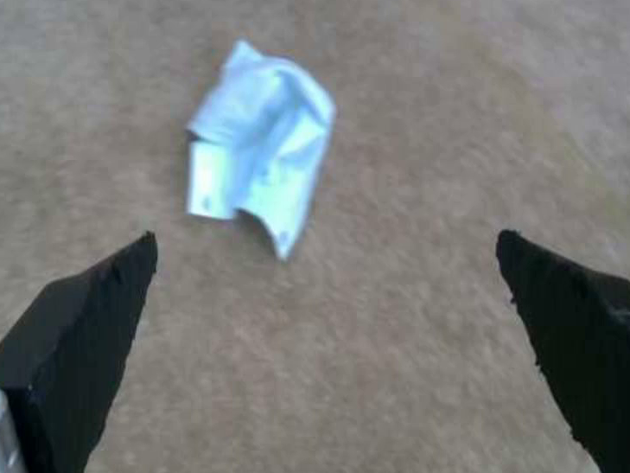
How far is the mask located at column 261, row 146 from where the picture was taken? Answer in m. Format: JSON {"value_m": 0.272}
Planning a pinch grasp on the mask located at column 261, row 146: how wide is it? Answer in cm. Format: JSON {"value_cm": 8.6}
